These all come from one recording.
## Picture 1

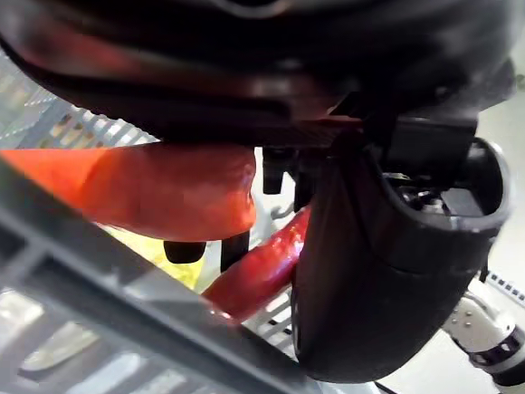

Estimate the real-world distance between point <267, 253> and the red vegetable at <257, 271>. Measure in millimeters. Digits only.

11

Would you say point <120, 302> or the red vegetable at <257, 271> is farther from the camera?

red vegetable at <257, 271>

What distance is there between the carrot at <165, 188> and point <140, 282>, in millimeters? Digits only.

29

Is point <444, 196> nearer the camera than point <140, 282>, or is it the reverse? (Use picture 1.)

point <444, 196>

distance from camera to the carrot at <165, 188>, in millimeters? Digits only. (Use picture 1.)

86

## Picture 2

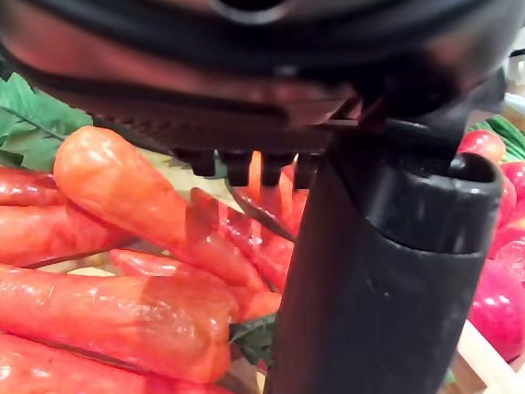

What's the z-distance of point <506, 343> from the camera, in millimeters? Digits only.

155

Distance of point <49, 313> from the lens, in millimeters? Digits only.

111

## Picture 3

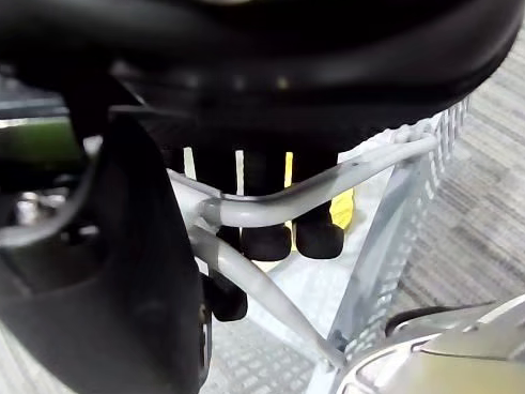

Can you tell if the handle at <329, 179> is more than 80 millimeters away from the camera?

yes

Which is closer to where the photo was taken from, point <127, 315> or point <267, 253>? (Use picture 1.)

point <127, 315>

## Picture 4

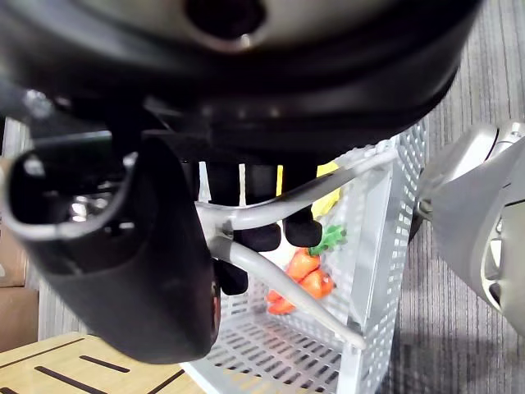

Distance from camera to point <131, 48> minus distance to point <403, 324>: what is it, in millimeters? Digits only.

-531

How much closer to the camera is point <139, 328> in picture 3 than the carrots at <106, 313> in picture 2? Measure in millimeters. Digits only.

56

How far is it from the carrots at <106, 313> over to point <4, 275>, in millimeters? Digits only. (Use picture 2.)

47

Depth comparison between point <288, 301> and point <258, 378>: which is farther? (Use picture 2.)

point <258, 378>

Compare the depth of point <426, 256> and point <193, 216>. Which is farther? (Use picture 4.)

point <426, 256>

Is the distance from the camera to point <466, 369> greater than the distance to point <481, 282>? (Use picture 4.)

yes

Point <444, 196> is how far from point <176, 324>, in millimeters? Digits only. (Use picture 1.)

72

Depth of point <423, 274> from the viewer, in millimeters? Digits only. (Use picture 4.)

557

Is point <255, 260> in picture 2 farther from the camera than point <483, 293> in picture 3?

no

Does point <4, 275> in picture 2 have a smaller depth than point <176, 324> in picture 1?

no

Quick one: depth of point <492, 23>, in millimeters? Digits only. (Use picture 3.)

51

